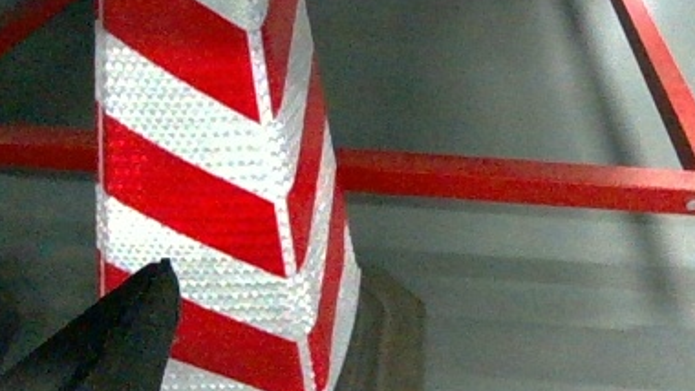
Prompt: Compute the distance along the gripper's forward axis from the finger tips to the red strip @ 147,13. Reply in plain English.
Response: About 37.2 centimeters along the axis.

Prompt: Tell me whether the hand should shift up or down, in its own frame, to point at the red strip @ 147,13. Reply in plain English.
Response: It's down in the gripper's frame.

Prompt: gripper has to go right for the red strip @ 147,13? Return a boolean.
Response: false

